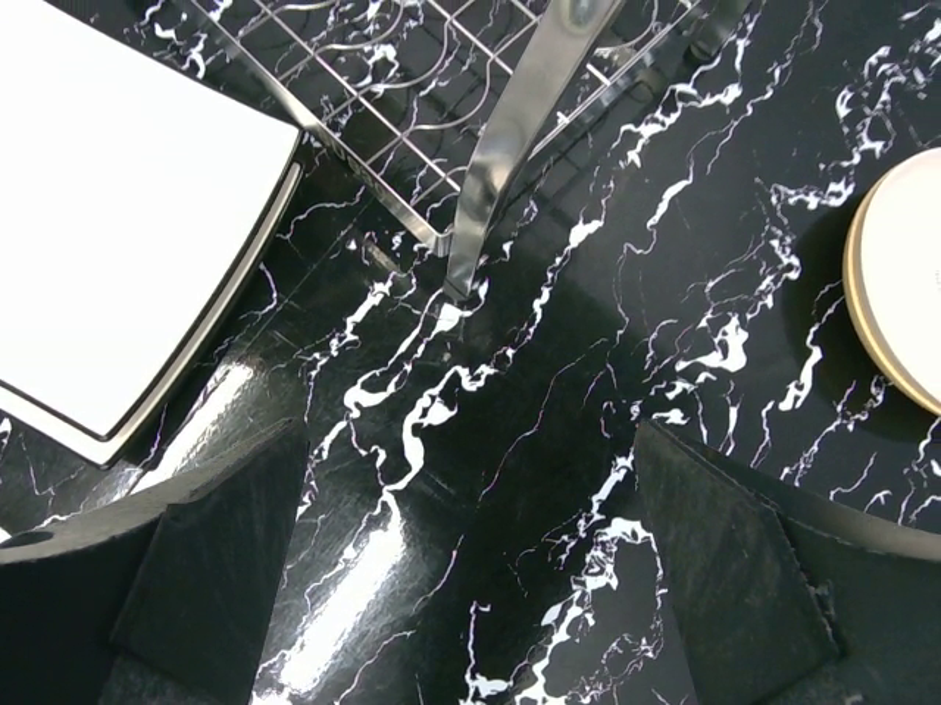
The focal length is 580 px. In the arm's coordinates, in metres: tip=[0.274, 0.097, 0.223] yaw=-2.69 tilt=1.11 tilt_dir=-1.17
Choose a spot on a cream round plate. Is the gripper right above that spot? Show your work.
Cream round plate: at (893, 246)
Going straight down, the gripper lands at: (444, 472)
Offset right in the picture ≈ 0.300 m
Offset up in the picture ≈ 0.146 m
Picture right, in the arm's axes = (cos(yaw), sin(yaw)) = (cos(-2.69), sin(-2.69)) = (-0.900, -0.436)
Picture up, in the arm's axes = (-sin(yaw), cos(yaw)) = (0.436, -0.900)
Move = offset right · picture right + offset up · picture up = 0.300 · (-0.900, -0.436) + 0.146 · (0.436, -0.900) = (-0.206, -0.262) m
Target = tip + move = (0.274, 0.097) + (-0.206, -0.262) = (0.068, -0.165) m
Length of the move = √((-0.206)² + (-0.262)²) = 0.333 m
Lined up (within 0.02 m)? 0.333 ≥ 0.02, so no
